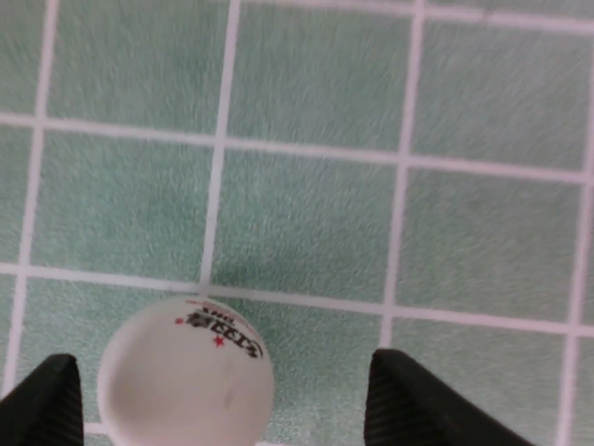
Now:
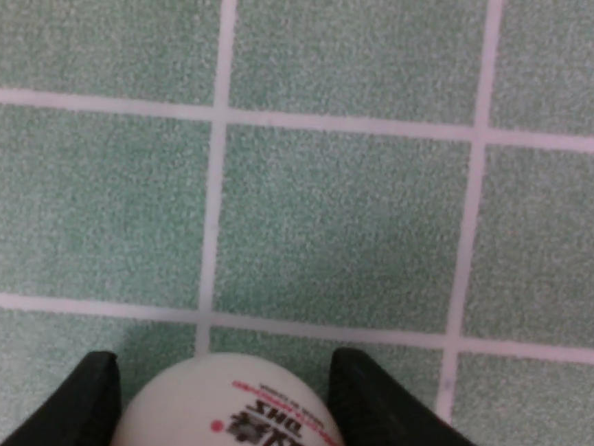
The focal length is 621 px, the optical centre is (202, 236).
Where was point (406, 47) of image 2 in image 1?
[350, 96]
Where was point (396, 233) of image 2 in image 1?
[345, 228]
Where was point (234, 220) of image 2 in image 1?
[228, 216]
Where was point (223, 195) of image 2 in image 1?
[220, 199]
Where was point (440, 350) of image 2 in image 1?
[380, 315]
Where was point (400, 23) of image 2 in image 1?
[346, 80]
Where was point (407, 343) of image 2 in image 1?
[354, 309]
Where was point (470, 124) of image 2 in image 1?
[396, 150]
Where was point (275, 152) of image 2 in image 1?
[258, 168]
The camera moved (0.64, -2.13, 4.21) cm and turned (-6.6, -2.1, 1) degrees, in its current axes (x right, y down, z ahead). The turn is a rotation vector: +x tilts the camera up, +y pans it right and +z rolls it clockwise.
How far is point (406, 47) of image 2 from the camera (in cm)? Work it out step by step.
Match in image 1: (350, 96)
Lens distortion: small
With the camera's turn undone = (350, 96) rotated by (6.6, 2.1, -1) degrees = (377, 14)
Parallax in y = 14 − 47 = -33 px
Pixels from centre = 14 − 236 = -222 px
Depth = (focal length × move down − pixels from centre × move ahead) / parallax = (621 × (-2.13) − (-222) × 4.21) / (-33) = (-1322.73 − (-934.62)) / (-33) = -388.11 / (-33) = 11.8 cm
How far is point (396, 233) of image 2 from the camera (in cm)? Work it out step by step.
Match in image 1: (345, 228)
Lens distortion: small
With the camera's turn undone = (345, 228) rotated by (6.6, 2.1, -1) degrees = (370, 153)
Parallax in y = 153 − 233 = -80 px
Pixels from centre = 153 − 236 = -83 px
Depth = (focal length × move down − pixels from centre × move ahead) / parallax = (621 × (-2.13) − (-83) × 4.21) / (-80) = (-1322.73 − (-349.43)) / (-80) = -973.3 / (-80) = 12.2 cm
